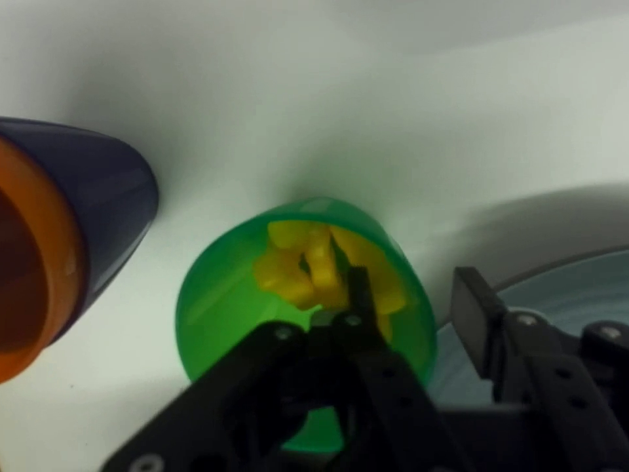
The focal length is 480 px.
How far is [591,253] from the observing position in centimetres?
20.1

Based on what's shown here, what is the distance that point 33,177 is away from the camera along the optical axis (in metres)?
0.128

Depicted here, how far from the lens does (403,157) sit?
7.83 inches

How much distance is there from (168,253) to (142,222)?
0.035 m

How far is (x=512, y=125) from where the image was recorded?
0.622 ft

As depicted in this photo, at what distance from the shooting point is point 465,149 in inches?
7.67

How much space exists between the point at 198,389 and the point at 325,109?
13.1cm

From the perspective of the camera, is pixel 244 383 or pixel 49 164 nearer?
pixel 244 383

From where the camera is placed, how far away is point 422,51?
0.609 ft

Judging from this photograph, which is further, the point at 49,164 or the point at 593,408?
the point at 49,164

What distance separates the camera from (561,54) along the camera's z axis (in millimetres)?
180

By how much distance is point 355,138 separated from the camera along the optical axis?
0.199 metres

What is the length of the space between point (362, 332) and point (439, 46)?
4.76 inches

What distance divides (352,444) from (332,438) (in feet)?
0.281

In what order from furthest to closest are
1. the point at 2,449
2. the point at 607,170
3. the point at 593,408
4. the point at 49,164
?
1. the point at 2,449
2. the point at 607,170
3. the point at 49,164
4. the point at 593,408

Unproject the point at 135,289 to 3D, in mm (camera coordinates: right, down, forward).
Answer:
(-87, 26, 234)

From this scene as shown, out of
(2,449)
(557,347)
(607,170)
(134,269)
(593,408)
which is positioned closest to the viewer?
(593,408)

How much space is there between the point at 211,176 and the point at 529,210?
0.447 feet

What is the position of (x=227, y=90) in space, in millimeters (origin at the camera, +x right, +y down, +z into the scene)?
(-36, -60, 200)

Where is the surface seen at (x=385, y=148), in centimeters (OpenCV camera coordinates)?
(2.9, -3.6, 19.9)

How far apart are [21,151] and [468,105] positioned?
154mm

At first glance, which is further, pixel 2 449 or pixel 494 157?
pixel 2 449

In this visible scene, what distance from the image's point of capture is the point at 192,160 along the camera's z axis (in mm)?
211
